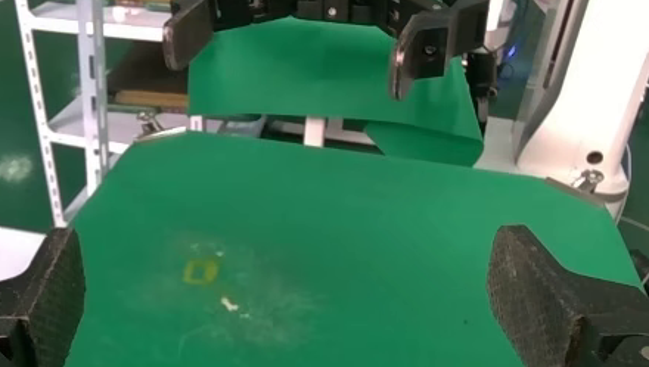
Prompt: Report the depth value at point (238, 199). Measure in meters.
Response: 0.742 meters.

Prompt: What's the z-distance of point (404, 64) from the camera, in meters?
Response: 0.307 meters.

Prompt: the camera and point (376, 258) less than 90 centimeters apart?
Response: Yes.

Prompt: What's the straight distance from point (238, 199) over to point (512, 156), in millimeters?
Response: 1425 millimeters.

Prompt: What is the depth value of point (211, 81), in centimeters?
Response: 142.2 centimeters.

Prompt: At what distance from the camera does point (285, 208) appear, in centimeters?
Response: 74.3 centimeters.

